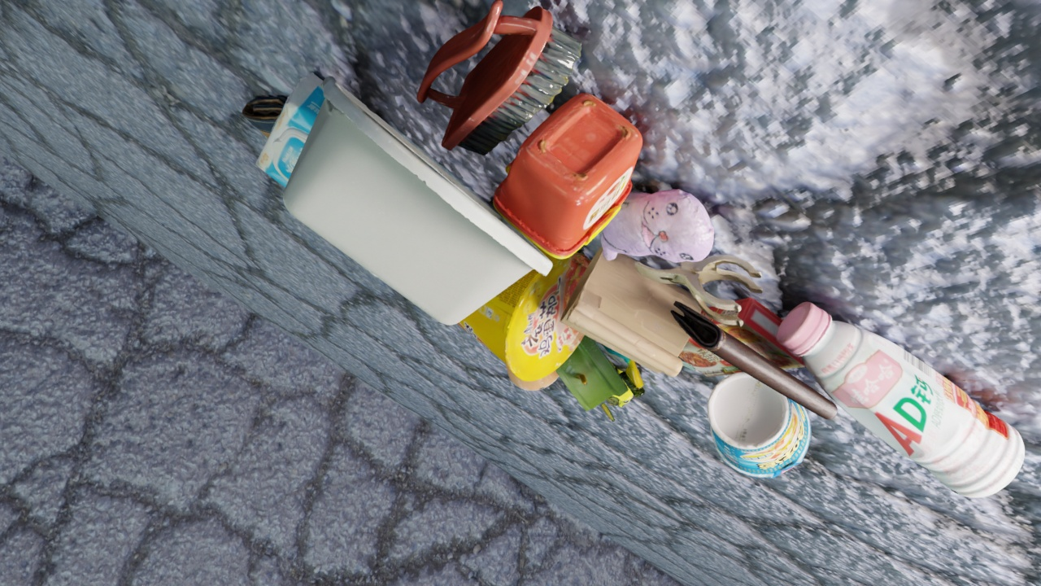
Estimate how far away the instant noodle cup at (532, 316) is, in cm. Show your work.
Edges: (478, 340), (588, 260)
True size parallel to the image plane ≈ 13.8 cm
Size in the image = √((588 − 478)² + (340 − 260)²) = 136 px
Focal length ≈ 750 px
Depth = focal length × true size ÷ size in the image = 750 × 13.8 ÷ 136 = 76.1 cm
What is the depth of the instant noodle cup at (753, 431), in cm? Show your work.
Edges: (749, 375), (749, 476)
True size parallel to the image plane ≈ 9.5 cm
Size in the image = 476 − 375 = 101 px
Depth = focal length × true size ÷ size in the image = 750 × 9.5 ÷ 101 = 70.5 cm
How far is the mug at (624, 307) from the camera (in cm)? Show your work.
Edges: (578, 283), (688, 342)
True size parallel to the image plane ≈ 11.1 cm
Size in the image = √((688 − 578)² + (342 − 283)²) = 125 px
Depth = focal length × true size ÷ size in the image = 750 × 11.1 ÷ 125 = 66.6 cm
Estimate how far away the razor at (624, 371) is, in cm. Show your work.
Edges: (603, 345), (636, 397)
True size parallel to the image plane ≈ 7.5 cm
Size in the image = √((636 − 603)² + (397 − 345)²) = 62 px
Depth = focal length × true size ÷ size in the image = 750 × 7.5 ÷ 62 = 90.7 cm
